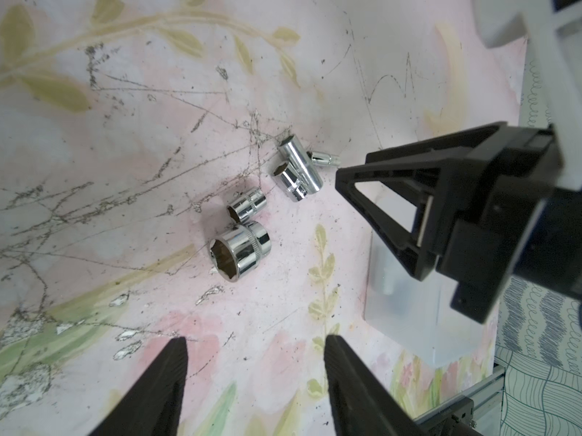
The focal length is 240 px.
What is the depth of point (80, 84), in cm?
13.1
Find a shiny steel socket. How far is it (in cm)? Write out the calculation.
Location: (239, 247)
Opposite edges: (215, 266), (266, 232)
Size in pixels = sqrt((266 - 215)^2 + (266 - 232)^2) = 61 px
Real size: about 4.2 cm
Depth = focal length * real size / size in pixels = 240 * 4.2 / 61 = 16.5 cm
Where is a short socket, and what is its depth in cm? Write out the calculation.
Location: (251, 202)
Opposite edges: (231, 217), (263, 193)
Size in pixels = sqrt((263 - 231)^2 + (217 - 193)^2) = 40 px
Real size: about 2.8 cm
Depth = focal length * real size / size in pixels = 240 * 2.8 / 40 = 16.8 cm
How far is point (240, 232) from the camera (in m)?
0.158
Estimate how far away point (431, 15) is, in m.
0.320
